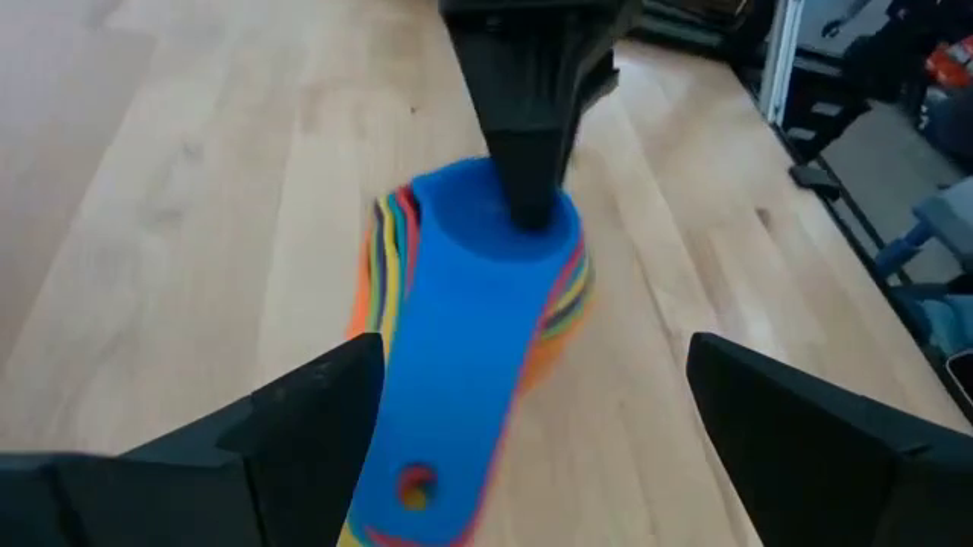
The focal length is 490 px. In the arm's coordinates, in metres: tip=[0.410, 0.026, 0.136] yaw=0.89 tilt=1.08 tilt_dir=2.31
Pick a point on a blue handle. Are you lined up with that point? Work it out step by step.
Blue handle: at (455, 397)
Where the gripper would land if lowered straight down: (519, 387)
Gap right in the image ≈ -0.015 m
Gap up in the image ≈ -0.003 m
Image right, in the arm's axes = (cos(yaw), sin(yaw)) = (cos(0.89), sin(0.89)) = (0.629, 0.777)
Image up, in the arm's axes = (-sin(yaw), cos(yaw)) = (-0.777, 0.629)
Move = gap right × image right + gap up × image up = -0.015 × (0.629, 0.777) + (-0.003) × (-0.777, 0.629) = (-0.007, -0.014) m
Goal = tip + move = (0.410, 0.026) + (-0.007, -0.014) = (0.403, 0.012) m
Distance to move = √((-0.007)² + (-0.014)²) = 0.016 m
Lined up (within 0.02 m)? 0.016 < 0.02, so yes
